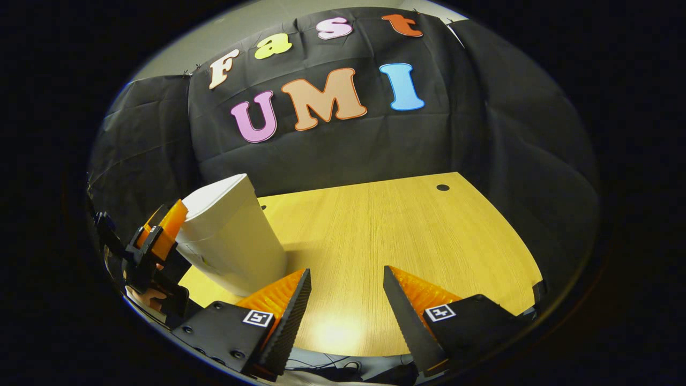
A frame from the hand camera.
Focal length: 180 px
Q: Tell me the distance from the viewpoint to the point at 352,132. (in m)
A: 0.902
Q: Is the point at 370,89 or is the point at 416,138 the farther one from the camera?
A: point at 416,138
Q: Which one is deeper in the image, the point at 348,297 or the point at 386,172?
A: point at 386,172
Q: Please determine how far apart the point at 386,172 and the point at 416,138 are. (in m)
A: 0.301
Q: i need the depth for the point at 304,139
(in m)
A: 0.946
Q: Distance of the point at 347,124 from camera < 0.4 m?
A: No.
